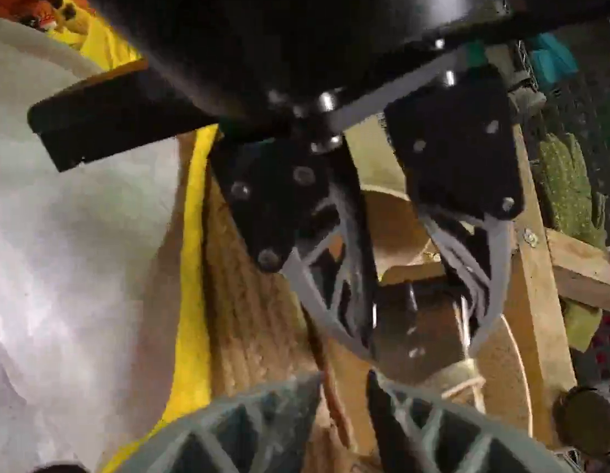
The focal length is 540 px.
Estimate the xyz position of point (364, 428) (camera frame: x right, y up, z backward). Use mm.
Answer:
(20, -66, -182)

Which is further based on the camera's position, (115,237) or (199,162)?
(199,162)

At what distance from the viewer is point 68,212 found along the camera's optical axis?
18.3 centimetres

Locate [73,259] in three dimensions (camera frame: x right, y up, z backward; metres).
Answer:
(-0.079, -0.007, -0.182)

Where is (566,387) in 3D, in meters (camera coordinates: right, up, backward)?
(0.186, -0.108, -0.363)

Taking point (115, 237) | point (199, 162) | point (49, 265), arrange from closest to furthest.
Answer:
1. point (49, 265)
2. point (115, 237)
3. point (199, 162)

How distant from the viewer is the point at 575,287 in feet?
1.505

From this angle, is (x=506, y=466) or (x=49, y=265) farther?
(x=49, y=265)

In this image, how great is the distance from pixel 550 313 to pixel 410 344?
29.8 cm

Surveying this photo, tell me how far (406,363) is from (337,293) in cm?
2.7

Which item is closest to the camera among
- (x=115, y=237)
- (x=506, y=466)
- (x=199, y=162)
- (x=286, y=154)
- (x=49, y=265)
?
(x=506, y=466)

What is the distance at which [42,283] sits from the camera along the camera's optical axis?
0.561 feet

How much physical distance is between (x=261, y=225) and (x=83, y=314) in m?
0.085

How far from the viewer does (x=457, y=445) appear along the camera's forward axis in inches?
3.44

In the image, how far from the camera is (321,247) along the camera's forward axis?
13.7cm

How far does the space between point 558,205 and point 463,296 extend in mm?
437

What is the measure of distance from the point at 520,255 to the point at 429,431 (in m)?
0.354

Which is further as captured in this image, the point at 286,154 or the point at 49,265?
the point at 49,265

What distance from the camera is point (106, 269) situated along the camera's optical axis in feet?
0.624

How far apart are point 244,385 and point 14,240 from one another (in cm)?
8.8

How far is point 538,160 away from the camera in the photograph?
54.0cm

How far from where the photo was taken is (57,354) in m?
0.172

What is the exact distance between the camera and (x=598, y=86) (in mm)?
707
